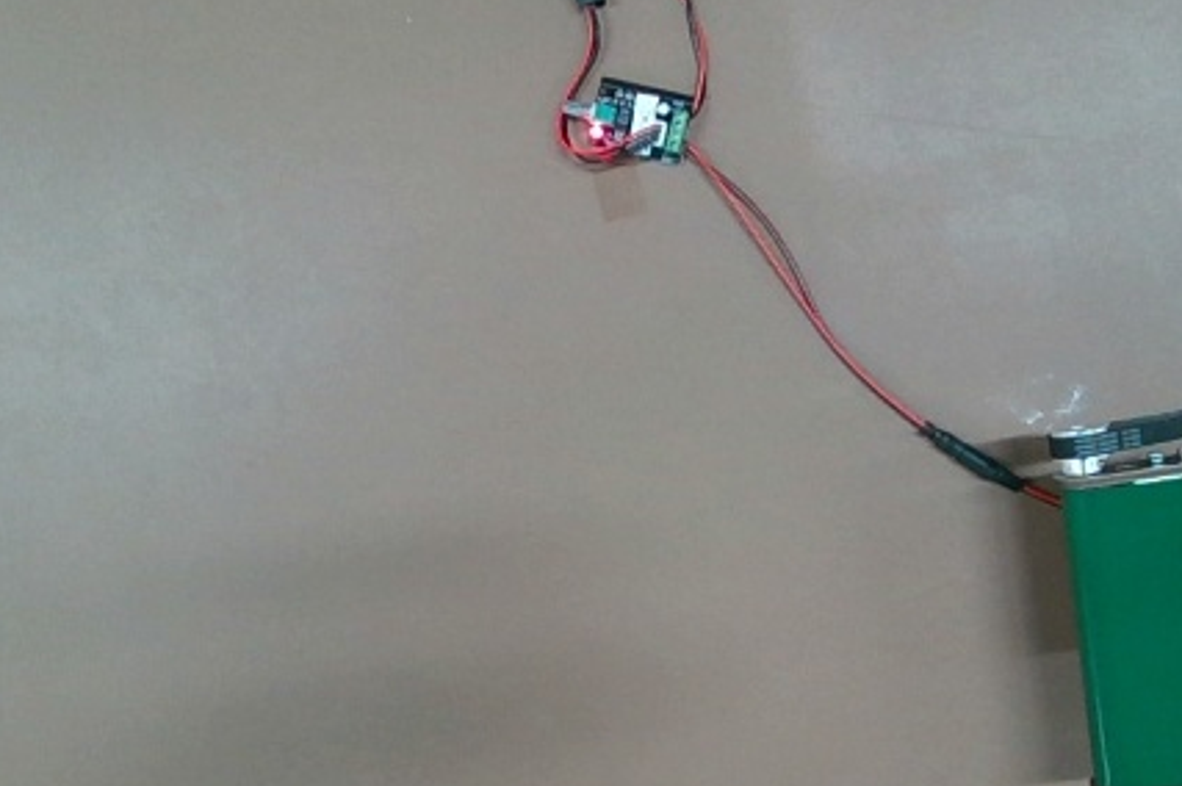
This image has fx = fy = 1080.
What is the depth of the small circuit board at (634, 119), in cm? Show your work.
Real size ≈ 4.9 cm
Edges: (590, 109), (684, 131)
Size in pixels = √((684 - 590)² + (131 - 109)²) = 97 px
Distance from the camera = focal length · real size / size in pixels = 1080 · 4.9 / 97 = 54.6 cm
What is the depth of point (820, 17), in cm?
54.3
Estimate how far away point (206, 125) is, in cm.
57.0
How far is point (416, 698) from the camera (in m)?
0.599
